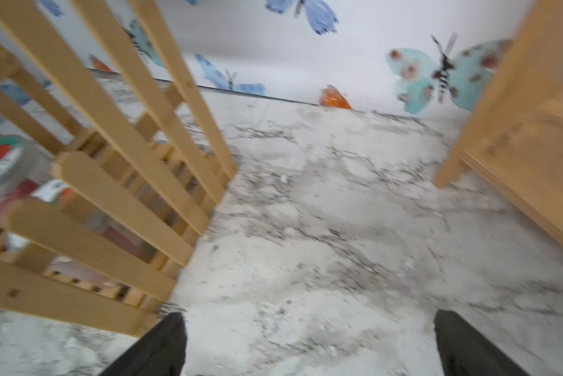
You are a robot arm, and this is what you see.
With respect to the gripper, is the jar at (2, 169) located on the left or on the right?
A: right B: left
B

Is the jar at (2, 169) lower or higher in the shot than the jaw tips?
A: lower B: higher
B

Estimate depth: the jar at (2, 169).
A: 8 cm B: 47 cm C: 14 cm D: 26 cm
D

